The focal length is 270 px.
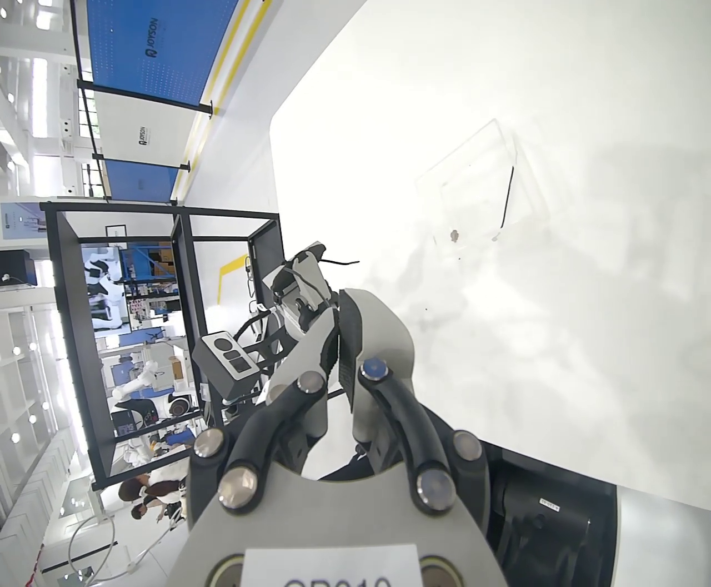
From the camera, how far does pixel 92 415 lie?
627mm

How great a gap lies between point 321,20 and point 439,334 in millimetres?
1800

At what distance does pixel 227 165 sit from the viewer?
249.8 cm

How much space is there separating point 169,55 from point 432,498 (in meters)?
2.974

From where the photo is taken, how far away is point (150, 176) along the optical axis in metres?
3.325

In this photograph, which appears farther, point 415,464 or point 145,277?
point 145,277

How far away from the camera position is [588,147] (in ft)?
0.657

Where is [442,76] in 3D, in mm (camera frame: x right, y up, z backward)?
(108, 245, -287)

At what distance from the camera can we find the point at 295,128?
55.0cm

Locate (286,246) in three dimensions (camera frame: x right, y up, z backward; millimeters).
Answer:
(-147, 103, -634)

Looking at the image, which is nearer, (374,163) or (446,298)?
(446,298)

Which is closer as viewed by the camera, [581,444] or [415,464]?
[415,464]

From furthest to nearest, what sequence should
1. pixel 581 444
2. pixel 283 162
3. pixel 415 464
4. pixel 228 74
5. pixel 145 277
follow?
pixel 145 277
pixel 228 74
pixel 283 162
pixel 581 444
pixel 415 464

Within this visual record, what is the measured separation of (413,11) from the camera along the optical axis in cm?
30.0

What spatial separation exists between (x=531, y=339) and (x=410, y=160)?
252mm

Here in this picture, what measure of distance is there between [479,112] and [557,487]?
66.1 cm

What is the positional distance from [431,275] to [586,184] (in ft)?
0.577

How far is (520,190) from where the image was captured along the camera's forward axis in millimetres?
246

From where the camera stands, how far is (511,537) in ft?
1.812

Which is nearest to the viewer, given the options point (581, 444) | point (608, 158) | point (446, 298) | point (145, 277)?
point (608, 158)

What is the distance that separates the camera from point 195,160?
131.52 inches

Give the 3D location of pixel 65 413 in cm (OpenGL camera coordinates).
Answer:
(-384.3, -166.1, -336.6)

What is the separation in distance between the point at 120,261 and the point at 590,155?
3.769m
